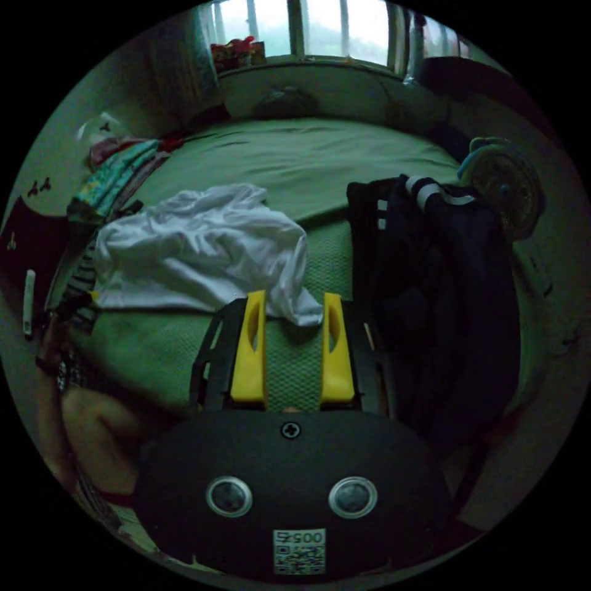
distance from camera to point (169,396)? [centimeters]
17.7 cm

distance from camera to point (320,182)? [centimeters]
32.9 cm

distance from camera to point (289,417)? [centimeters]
4.8 cm

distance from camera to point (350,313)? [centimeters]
9.5 cm

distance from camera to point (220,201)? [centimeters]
30.1 cm

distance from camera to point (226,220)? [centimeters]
27.3 cm

